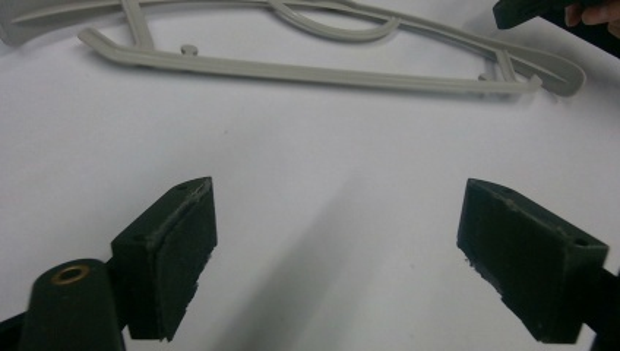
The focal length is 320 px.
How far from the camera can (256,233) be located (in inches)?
6.16

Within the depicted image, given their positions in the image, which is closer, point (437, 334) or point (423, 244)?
point (437, 334)

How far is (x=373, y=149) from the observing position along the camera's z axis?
8.12 inches

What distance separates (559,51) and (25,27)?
0.476 metres

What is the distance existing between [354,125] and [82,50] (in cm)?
17.9

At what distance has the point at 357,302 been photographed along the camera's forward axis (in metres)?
0.150

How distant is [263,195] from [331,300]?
0.063 metres

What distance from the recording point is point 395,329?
14.7 centimetres

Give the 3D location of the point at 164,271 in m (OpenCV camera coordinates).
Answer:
(-0.031, 0.021, 0.067)

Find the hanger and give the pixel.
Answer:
(293,70)

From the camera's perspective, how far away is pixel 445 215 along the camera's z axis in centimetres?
19.1

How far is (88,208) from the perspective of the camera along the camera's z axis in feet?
0.474

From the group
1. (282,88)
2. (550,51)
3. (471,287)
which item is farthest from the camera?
(550,51)

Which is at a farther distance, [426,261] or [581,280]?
[426,261]

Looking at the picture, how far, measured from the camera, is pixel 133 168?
0.160 metres

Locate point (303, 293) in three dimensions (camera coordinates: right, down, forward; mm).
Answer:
(-2, 55, 146)

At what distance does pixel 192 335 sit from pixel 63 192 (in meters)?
0.090

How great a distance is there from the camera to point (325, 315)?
0.143 meters
